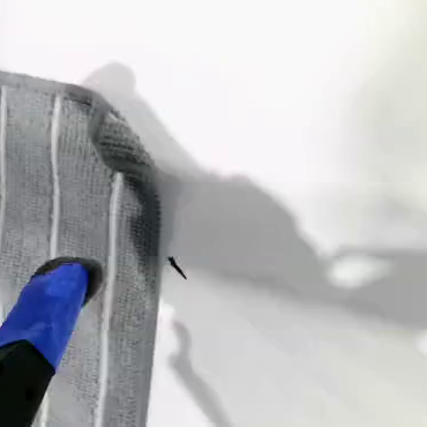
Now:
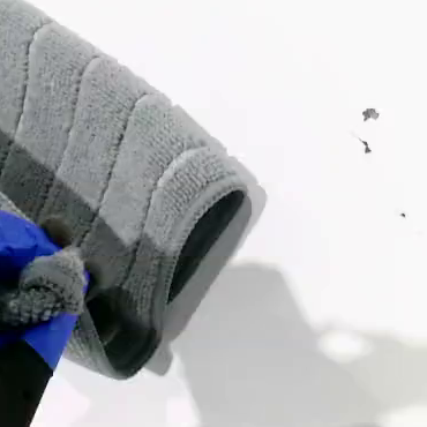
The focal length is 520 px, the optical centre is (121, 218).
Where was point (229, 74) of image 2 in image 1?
out of view
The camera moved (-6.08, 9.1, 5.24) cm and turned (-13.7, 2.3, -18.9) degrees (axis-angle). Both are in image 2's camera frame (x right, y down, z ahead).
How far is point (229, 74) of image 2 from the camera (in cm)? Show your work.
Match in image 1: out of view, so can't triangulate
Depth by eye ≈ 14.1 cm
